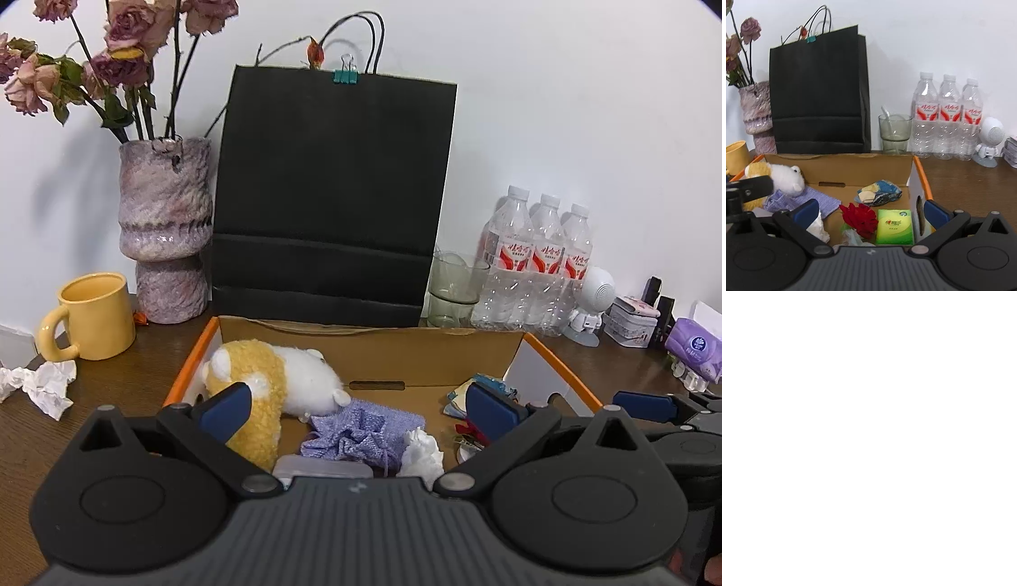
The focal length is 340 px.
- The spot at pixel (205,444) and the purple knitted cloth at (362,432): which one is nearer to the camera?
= spot at pixel (205,444)
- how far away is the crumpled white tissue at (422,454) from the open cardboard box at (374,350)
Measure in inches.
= 5.3
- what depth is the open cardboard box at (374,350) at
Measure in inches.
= 13.0
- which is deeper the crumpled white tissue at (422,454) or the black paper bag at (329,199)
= black paper bag
